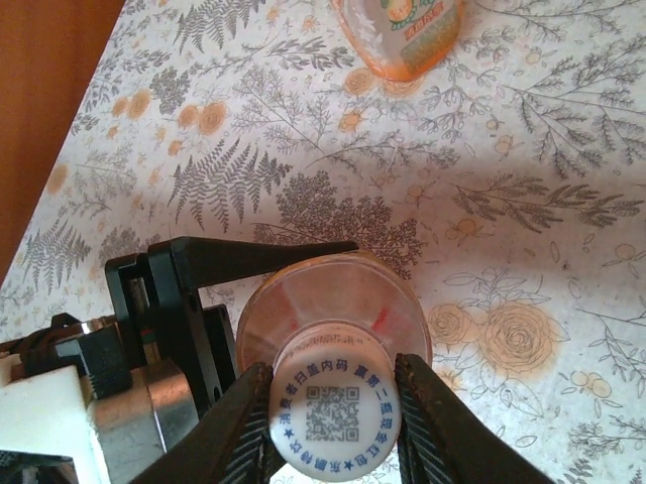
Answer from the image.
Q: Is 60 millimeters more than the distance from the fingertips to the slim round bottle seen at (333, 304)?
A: yep
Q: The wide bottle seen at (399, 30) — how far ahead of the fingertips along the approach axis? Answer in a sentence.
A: It's 223 millimeters.
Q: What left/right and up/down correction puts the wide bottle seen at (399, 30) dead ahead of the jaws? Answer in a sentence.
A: Correction is 46 millimeters to the right and 82 millimeters up.
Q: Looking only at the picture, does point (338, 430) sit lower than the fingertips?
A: Yep.
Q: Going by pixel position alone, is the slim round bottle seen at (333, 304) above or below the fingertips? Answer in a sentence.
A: In the shot, the slim round bottle seen at (333, 304) is above the fingertips.
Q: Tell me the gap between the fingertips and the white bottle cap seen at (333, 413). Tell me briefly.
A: Estimated at 12 millimeters.
